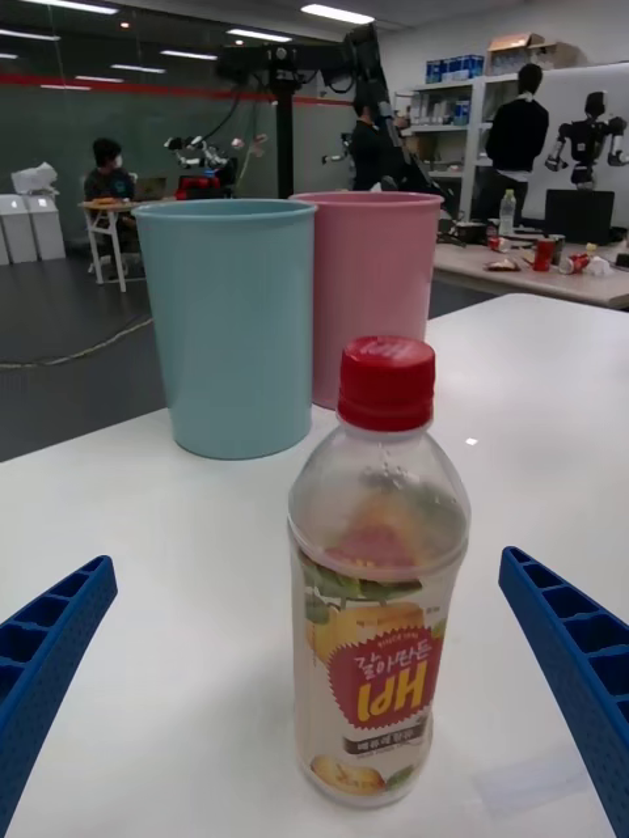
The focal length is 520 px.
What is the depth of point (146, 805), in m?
0.231
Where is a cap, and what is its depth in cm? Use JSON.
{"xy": [389, 385], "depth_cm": 15.5}
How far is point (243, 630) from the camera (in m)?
0.318
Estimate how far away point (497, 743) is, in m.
0.256
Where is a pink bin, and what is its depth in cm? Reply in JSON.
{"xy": [367, 263], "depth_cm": 50.2}
